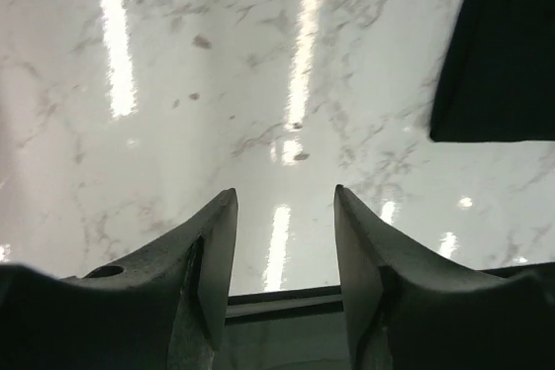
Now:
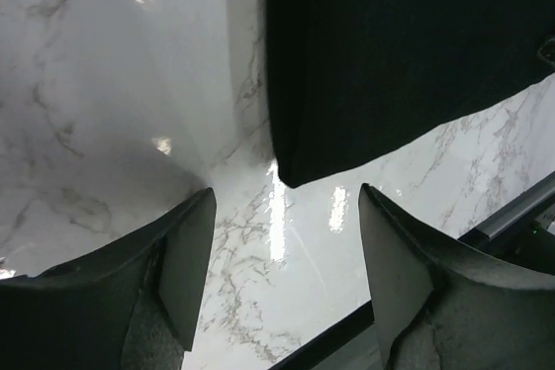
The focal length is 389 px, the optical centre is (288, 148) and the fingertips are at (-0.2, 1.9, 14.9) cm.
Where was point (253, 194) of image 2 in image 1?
[410, 143]
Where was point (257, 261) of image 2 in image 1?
[397, 189]
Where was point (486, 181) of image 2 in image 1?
out of view
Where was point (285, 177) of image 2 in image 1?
[432, 137]
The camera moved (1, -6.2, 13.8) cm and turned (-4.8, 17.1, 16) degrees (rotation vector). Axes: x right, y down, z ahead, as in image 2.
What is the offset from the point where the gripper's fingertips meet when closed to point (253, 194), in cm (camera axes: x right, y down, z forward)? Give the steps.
Match in image 1: (410, 143)
Lens distortion: small
Without the rotation = (410, 143) rotated by (4.8, -17.1, -16) degrees = (282, 95)
Shift in y = 95 − 194 = -99 px
Pixels from centre = 95 − 148 = -53 px
Depth = (focal length × move down − pixels from centre × move ahead) ÷ shift = (389 × (-6.2) − (-53) × 13.8) ÷ (-99) = (-2411.8 − (-731.4)) ÷ (-99) = -1680.4 ÷ (-99) = 17.0 cm
Right of the camera = (x − centre x) × depth ÷ focal length = (253 − 288) × 17.0 ÷ 389 = -1.5 cm
Down from the camera = (y − centre y) × depth ÷ focal length = (194 − 148) × 17.0 ÷ 389 = 2.0 cm
From the fingertips = (right, down, depth) − fingertips = (-1.5, 2.0, 17.0) − (-0.2, 1.9, 14.9) = (-1.3, 0.1, 2.1) cm
Would the fingertips close on that exact spot? maybe
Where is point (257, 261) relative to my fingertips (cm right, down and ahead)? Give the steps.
Match in image 1: (397, 189)
Lens distortion: small
Without the rotation = (397, 189) rotated by (4.8, -17.1, -16) degrees = (282, 141)
Shift in y = 141 − 261 = -120 px
Pixels from centre = 141 − 148 = -7 px
Depth = (focal length × move down − pixels from centre × move ahead) ÷ shift = (389 × (-6.2) − (-7) × 13.8) ÷ (-120) = (-2411.8 − (-96.6)) ÷ (-120) = -2315.2 ÷ (-120) = 19.3 cm
Right of the camera = (x − centre x) × depth ÷ focal length = (257 − 288) × 19.3 ÷ 389 = -1.5 cm
Down from the camera = (y − centre y) × depth ÷ focal length = (261 − 148) × 19.3 ÷ 389 = 5.6 cm
From the fingertips = (right, down, depth) − fingertips = (-1.5, 5.6, 19.3) − (-0.2, 1.9, 14.9) = (-1.3, 3.7, 4.4) cm
Would the fingertips close on that exact spot? no
